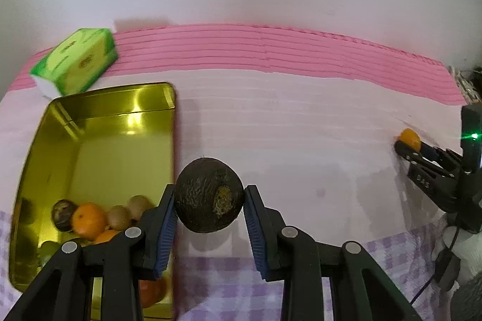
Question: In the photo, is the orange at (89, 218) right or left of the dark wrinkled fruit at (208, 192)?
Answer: Left.

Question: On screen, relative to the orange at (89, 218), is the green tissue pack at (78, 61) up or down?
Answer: Up.

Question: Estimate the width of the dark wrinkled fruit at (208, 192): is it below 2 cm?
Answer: No.

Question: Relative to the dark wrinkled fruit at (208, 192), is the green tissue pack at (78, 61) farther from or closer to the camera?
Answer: Farther.

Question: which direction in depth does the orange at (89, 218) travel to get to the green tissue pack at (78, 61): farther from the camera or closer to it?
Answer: Farther.

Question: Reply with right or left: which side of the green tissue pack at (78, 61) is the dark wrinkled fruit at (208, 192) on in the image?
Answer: Right.

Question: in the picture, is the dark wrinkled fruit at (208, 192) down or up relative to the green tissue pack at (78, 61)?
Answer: Down.

